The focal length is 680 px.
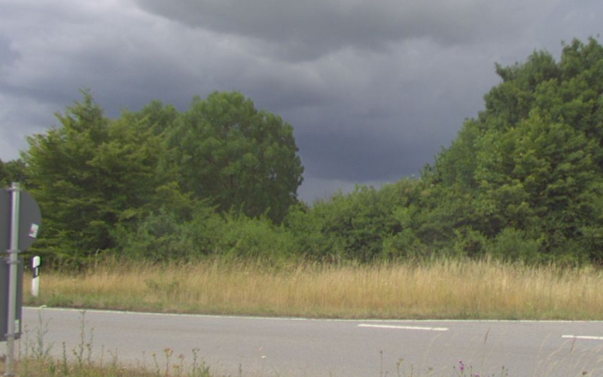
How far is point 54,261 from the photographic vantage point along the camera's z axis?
24293 mm

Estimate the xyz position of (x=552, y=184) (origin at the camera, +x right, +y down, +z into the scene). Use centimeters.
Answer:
(965, -15, 2553)

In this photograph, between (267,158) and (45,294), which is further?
(267,158)

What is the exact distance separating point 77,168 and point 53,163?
871 mm

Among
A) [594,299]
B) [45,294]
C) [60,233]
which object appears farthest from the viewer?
[60,233]

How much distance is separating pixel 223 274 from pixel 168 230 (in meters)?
6.46

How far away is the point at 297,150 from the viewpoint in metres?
32.7

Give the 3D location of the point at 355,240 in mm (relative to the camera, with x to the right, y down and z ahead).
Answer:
(2015, 1870, 25292)

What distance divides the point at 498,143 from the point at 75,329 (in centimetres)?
1939

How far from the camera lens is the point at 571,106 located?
2707 cm

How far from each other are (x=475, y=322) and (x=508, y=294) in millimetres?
3851

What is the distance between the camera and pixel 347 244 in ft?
83.2

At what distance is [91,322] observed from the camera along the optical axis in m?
12.0

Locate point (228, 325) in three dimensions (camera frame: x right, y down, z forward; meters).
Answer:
(-1.20, 2.23, 11.51)

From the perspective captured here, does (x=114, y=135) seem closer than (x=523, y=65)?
Yes

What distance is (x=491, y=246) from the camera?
74.5ft

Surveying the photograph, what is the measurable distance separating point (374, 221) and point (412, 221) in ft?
4.60

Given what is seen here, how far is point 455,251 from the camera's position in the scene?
81.3 ft

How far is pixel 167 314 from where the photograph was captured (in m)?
13.6

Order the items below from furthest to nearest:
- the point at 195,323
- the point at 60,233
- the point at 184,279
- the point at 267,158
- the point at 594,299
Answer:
the point at 267,158
the point at 60,233
the point at 184,279
the point at 594,299
the point at 195,323

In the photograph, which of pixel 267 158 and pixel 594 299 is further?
pixel 267 158

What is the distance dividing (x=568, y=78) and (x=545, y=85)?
1786mm

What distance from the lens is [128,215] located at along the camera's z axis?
2432 cm
